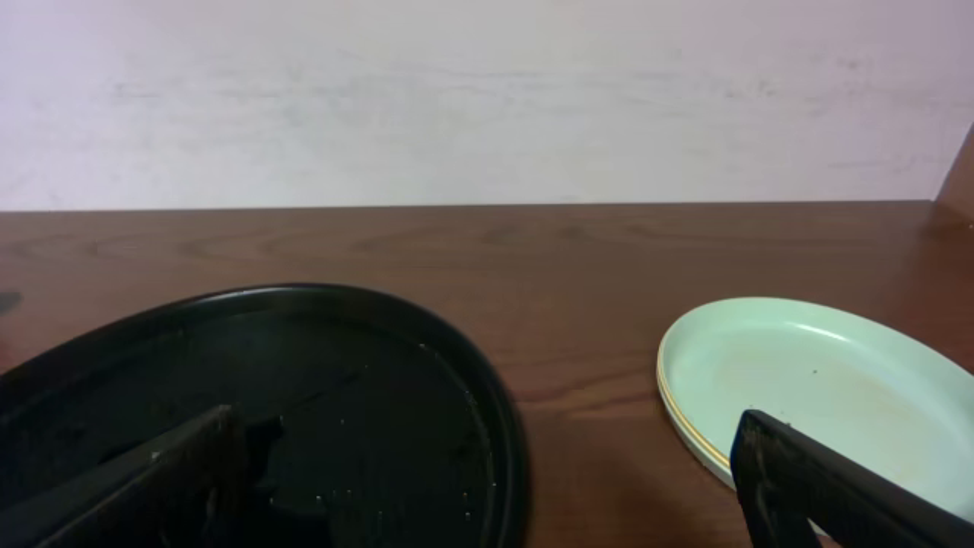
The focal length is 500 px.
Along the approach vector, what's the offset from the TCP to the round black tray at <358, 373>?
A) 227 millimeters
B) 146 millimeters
A

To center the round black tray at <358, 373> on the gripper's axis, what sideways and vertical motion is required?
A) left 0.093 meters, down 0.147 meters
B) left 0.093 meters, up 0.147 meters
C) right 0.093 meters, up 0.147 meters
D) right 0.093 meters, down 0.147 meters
A

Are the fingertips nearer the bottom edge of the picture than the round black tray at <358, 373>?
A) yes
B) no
A

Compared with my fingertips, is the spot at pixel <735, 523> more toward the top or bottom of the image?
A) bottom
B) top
A

